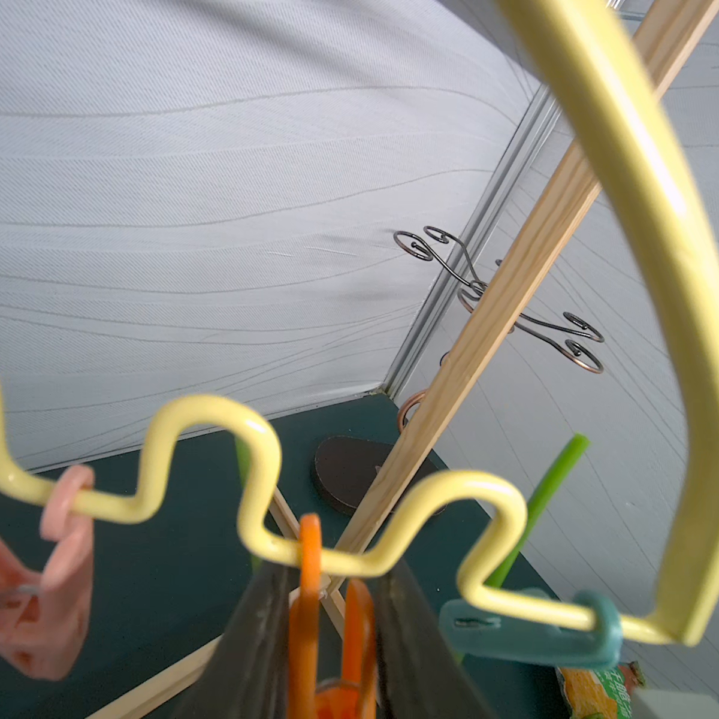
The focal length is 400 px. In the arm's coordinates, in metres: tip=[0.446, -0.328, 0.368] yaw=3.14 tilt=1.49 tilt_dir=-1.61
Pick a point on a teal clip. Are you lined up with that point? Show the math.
Teal clip: at (551, 650)
Spot straight below the gripper: (336, 576)
Error right in the picture ≈ 0.066 m
Error up in the picture ≈ -0.002 m
Picture right, in the arm's axes = (cos(yaw), sin(yaw)) = (cos(3.14), sin(3.14)) = (-1.000, 0.002)
Picture up, in the arm's axes = (-sin(yaw), cos(yaw)) = (-0.002, -1.000)
Move = error right · picture right + error up · picture up = 0.066 · (-1.000, 0.002) + (-0.002) · (-0.002, -1.000) = (-0.066, 0.002) m
Goal = tip + move = (0.446, -0.328) + (-0.066, 0.002) = (0.380, -0.326) m
Distance to move = √((-0.066)² + 0.002²) = 0.066 m
Lined up (within 0.02 m)? 0.066 ≥ 0.02, so no
